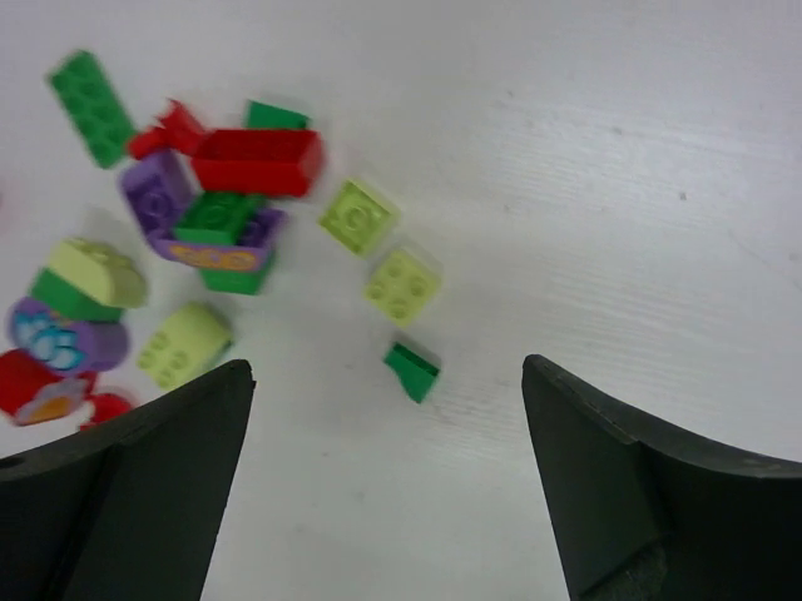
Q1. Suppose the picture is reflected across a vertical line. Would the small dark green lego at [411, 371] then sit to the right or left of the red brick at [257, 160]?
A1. left

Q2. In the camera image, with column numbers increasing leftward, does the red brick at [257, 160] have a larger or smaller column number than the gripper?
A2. larger

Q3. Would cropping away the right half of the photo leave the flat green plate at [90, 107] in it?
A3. yes

